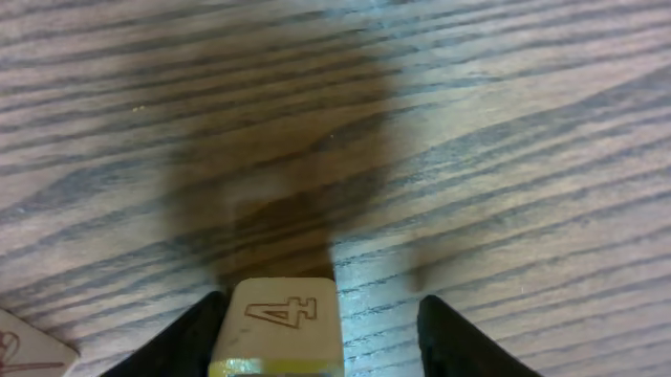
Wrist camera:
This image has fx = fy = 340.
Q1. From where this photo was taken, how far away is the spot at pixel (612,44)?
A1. around 8.4 centimetres

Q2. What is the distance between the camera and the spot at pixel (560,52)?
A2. around 8.4 centimetres

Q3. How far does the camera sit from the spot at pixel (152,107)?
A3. around 8.3 centimetres

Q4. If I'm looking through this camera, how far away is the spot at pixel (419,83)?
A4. around 8.4 centimetres

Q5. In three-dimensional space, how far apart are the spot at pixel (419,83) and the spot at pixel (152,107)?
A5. around 6.6 centimetres

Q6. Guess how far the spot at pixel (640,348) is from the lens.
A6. around 11.6 centimetres

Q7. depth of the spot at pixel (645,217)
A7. around 10.0 centimetres

